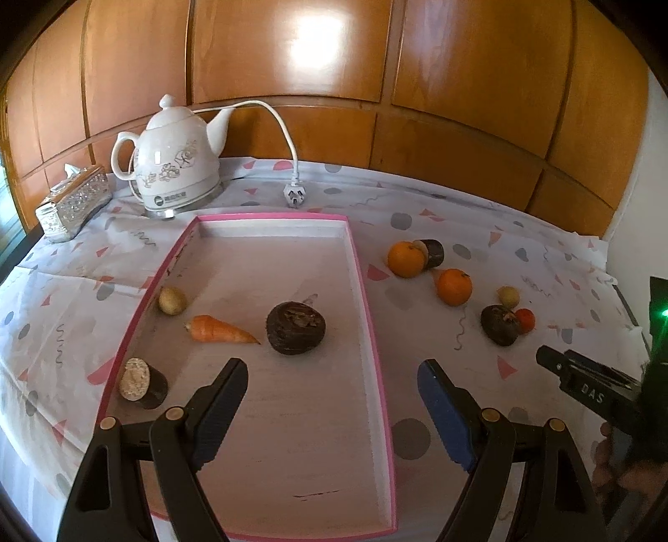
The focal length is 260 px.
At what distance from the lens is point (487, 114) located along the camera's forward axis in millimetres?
332

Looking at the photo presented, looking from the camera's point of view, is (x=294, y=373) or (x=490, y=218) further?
(x=490, y=218)

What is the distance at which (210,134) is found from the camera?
310 mm

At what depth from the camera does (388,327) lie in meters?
0.22

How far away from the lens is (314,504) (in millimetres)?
113

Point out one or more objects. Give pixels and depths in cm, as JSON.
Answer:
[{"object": "dark round fruit", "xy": [295, 327], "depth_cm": 18.0}, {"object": "carrot", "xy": [221, 330], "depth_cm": 18.2}, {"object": "small potato", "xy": [171, 299], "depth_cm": 19.0}, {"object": "pink-rimmed tray", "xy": [341, 292], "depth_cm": 24.1}]

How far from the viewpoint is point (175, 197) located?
32.1 cm

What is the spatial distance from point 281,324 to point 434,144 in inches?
17.37

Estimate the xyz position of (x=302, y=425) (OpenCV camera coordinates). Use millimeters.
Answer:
(-19, 89, 152)

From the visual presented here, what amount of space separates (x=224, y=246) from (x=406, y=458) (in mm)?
276

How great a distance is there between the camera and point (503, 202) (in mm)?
454

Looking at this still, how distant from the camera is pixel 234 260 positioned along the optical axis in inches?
10.31

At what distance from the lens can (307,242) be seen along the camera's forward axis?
0.29m

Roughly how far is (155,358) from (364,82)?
0.49 metres

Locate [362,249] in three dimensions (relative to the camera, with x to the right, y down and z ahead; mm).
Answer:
(36, -49, 299)

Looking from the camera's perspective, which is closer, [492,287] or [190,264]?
[190,264]

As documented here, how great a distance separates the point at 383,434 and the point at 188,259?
25.8 centimetres

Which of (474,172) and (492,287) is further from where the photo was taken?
(474,172)
